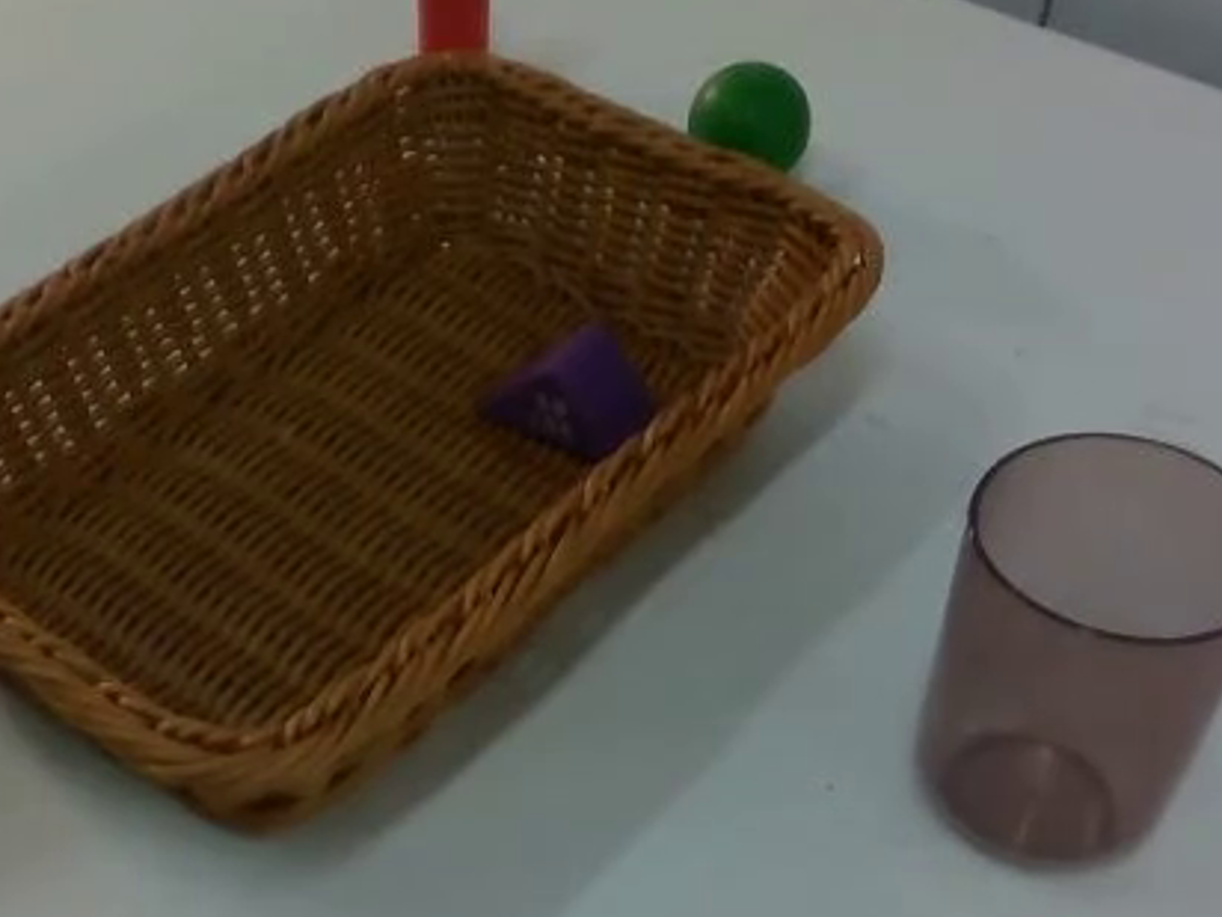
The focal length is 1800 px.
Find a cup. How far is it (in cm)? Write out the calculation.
Pixel: (1122, 562)
Edges: (970, 837), (1175, 449)
Span in pixels = sqrt((1175 - 970)^2 + (837 - 449)^2) = 439 px
Actual span ≈ 10.8 cm
Depth = focal length * actual span / span in pixels = 1800 * 10.8 / 439 = 44.3 cm
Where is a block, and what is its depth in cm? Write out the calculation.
Pixel: (579, 399)
Edges: (532, 434), (632, 365)
Span in pixels = sqrt((632 - 532)^2 + (434 - 365)^2) = 121 px
Actual span ≈ 3.8 cm
Depth = focal length * actual span / span in pixels = 1800 * 3.8 / 121 = 56.5 cm
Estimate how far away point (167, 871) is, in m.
0.482
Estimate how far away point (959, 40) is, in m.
0.756
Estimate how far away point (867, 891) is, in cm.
46.8
